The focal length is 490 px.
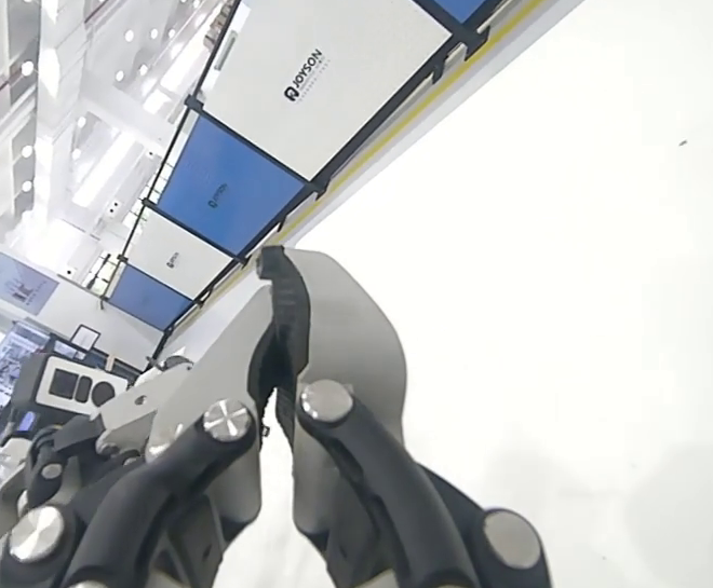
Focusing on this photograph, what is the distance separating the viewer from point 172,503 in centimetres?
7.2

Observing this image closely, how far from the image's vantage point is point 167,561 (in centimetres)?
7.1

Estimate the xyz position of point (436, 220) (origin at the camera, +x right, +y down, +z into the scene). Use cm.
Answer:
(6.6, -6.4, 42.3)

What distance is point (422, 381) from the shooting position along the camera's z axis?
1.063 ft

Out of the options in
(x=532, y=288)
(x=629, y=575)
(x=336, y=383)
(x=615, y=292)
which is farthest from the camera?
(x=532, y=288)

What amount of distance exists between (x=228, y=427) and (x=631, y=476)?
0.168m

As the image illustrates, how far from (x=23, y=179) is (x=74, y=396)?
619.4cm

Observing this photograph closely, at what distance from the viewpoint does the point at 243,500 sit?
8.9cm

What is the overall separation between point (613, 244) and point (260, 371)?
0.211m

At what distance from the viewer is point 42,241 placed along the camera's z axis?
5.116 meters

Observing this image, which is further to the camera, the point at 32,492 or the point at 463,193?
the point at 463,193

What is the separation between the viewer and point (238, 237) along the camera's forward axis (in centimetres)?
341.4

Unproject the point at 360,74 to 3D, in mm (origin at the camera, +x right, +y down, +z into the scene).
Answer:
(5, -1134, 2461)

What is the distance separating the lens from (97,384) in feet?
0.977

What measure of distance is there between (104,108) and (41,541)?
6.309 meters

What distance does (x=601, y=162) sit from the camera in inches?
11.28

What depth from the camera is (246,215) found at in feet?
10.648

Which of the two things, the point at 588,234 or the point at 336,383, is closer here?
the point at 336,383

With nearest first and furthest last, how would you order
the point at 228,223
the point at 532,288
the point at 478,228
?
the point at 532,288
the point at 478,228
the point at 228,223

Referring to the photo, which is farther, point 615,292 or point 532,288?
point 532,288

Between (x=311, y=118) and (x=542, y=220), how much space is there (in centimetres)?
257.6

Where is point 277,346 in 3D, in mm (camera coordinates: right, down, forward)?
(-20, 12, 114)

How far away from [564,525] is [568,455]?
0.028 meters
